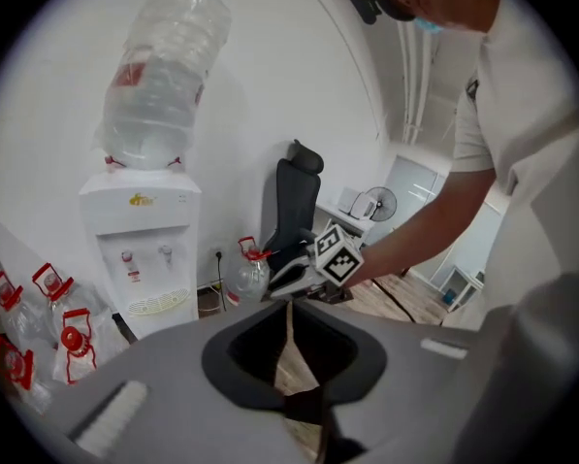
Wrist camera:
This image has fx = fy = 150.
- distant one of the surface at 396,310, the surface at 279,306: the surface at 396,310
- distant one of the surface at 358,286, the surface at 344,129: the surface at 358,286
- distant one of the surface at 276,135, the surface at 204,153: the surface at 276,135
- distance camera to the surface at 217,227: 30 inches
